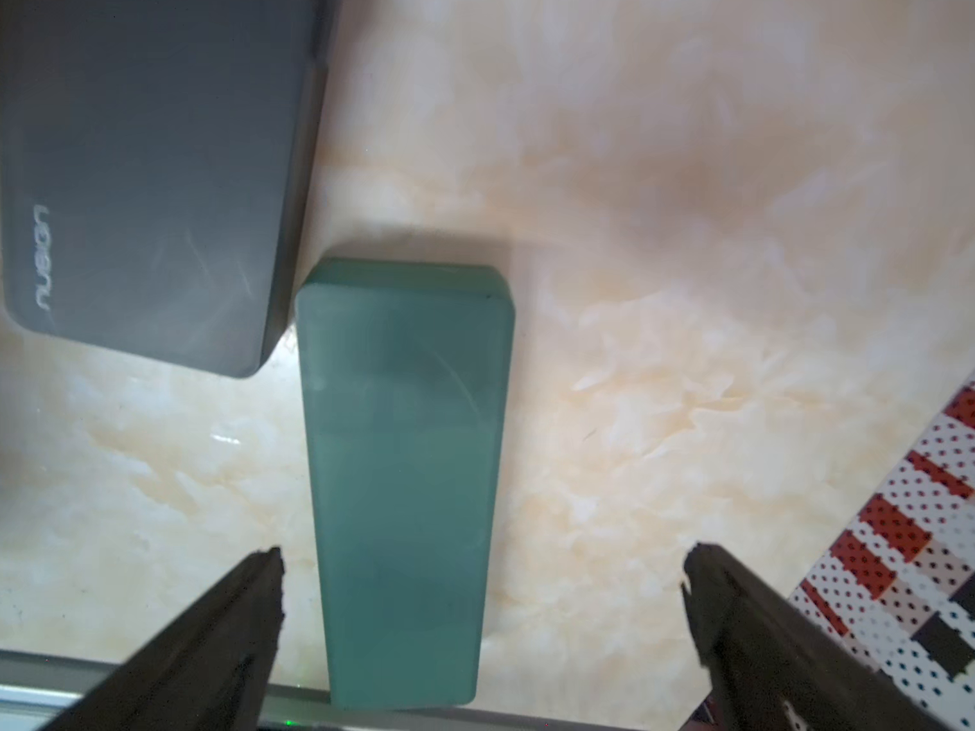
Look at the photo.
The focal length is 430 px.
The separation between the fingertips and the green case located at x=408, y=467 measures six centimetres.
